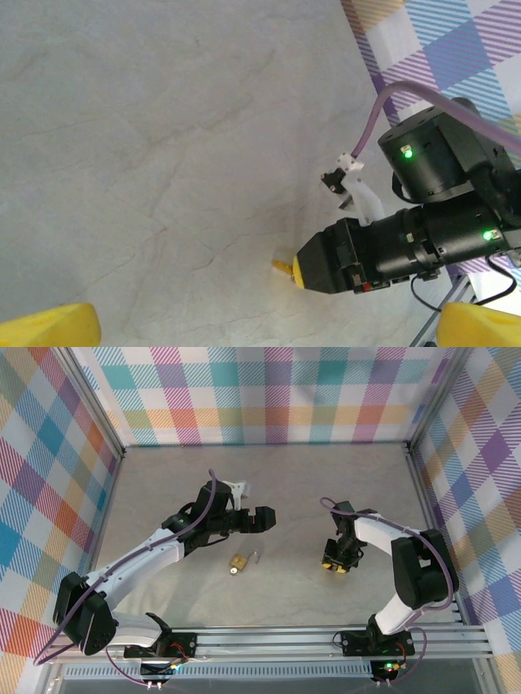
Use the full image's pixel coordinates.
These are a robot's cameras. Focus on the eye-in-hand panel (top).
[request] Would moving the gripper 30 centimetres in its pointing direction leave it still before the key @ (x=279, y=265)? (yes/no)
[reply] No.
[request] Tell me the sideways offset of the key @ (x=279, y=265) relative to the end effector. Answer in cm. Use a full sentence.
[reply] To be in line with the key @ (x=279, y=265), the fingertips should slide 1.5 centimetres to the right.
